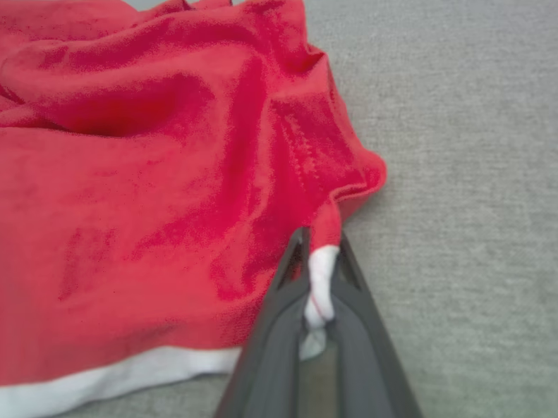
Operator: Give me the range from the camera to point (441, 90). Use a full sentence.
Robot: Seen from the camera, point (441, 90) lies at a depth of 130 mm.
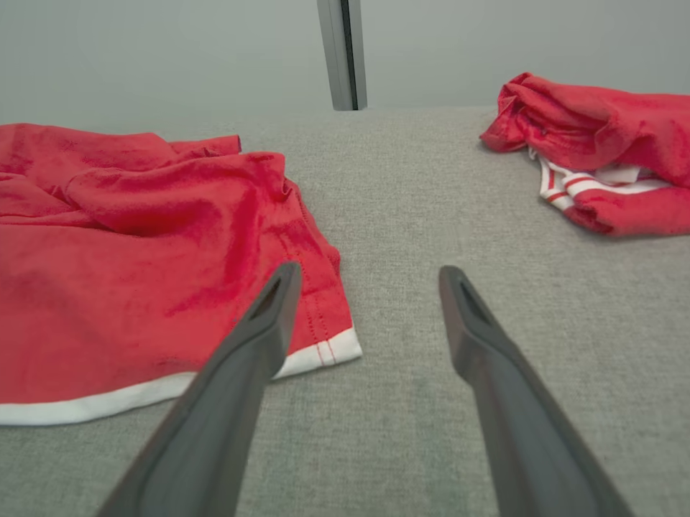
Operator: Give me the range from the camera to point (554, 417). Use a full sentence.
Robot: Seen from the camera, point (554, 417) lies at a depth of 60 mm.
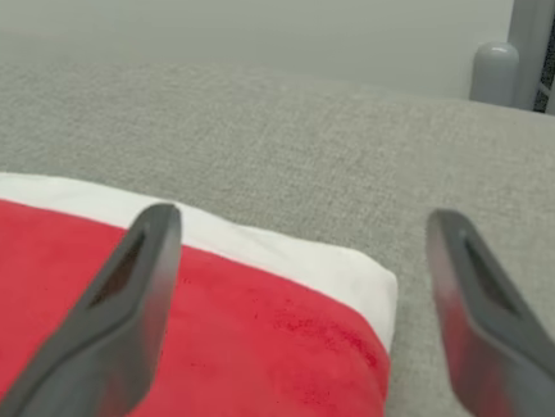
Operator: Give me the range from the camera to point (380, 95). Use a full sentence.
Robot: Seen from the camera, point (380, 95) lies at a depth of 315 mm.
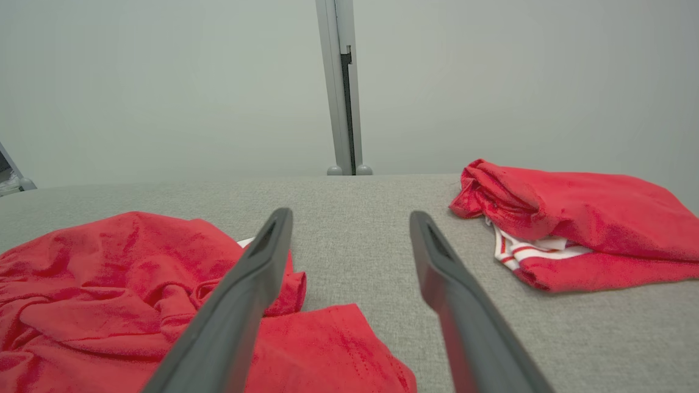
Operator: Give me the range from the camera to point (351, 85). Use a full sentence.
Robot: Seen from the camera, point (351, 85) lies at a depth of 632 mm.
